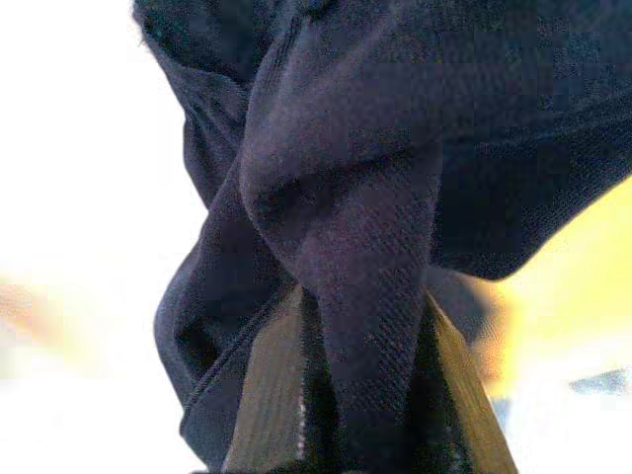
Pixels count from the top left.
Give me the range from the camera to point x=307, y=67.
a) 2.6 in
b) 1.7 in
a)
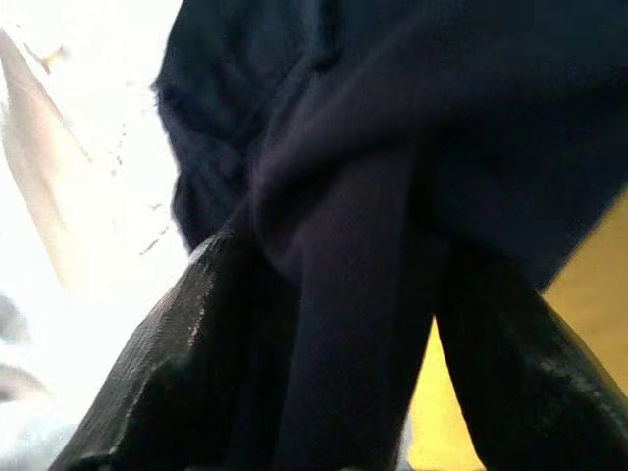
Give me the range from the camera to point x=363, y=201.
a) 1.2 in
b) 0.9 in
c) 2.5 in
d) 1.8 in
c)
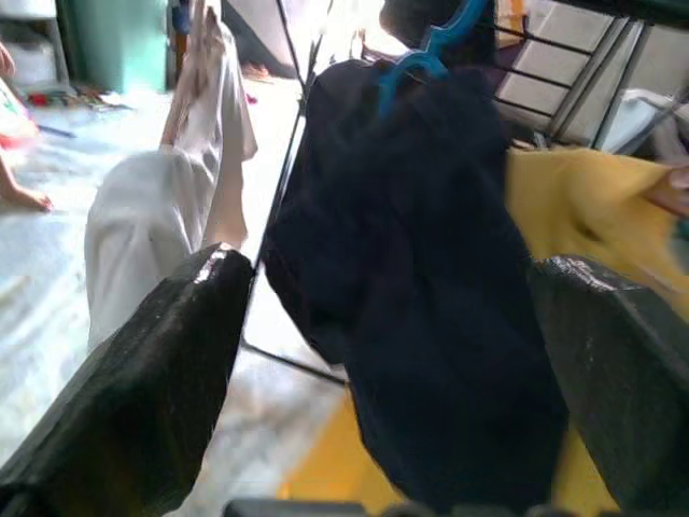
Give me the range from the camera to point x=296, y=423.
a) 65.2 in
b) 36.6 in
b)
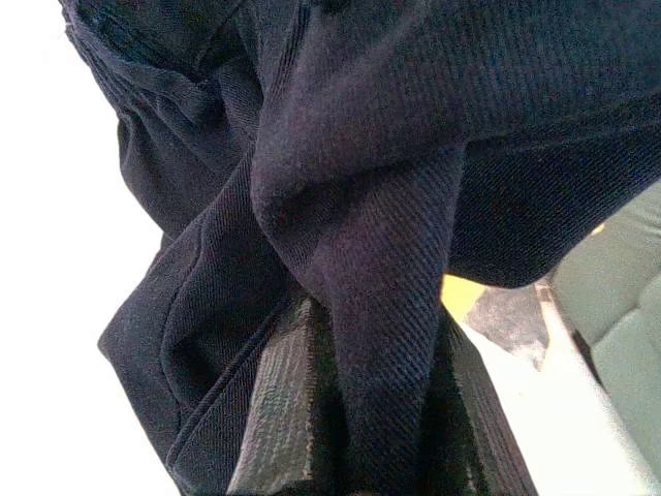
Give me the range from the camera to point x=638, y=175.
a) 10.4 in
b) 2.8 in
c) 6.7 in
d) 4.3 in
b)
